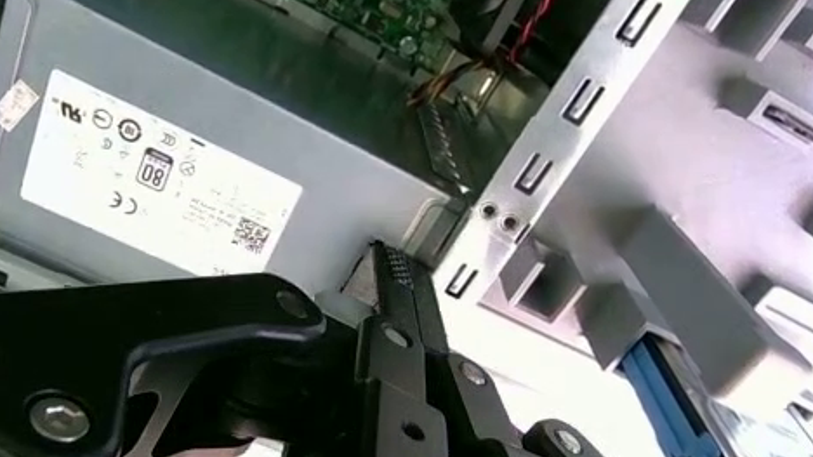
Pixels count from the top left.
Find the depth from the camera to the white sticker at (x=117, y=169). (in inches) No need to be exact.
Around 8 in
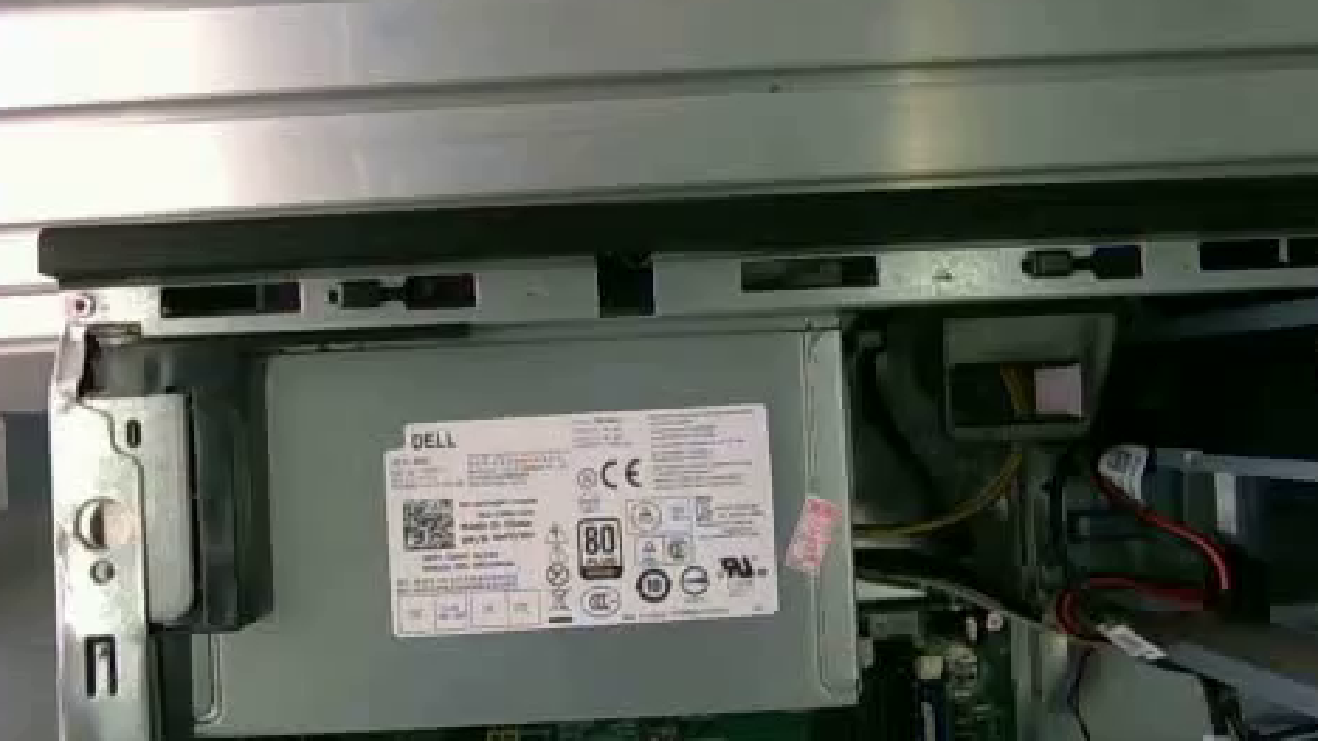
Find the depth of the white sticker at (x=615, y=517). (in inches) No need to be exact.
Around 9 in
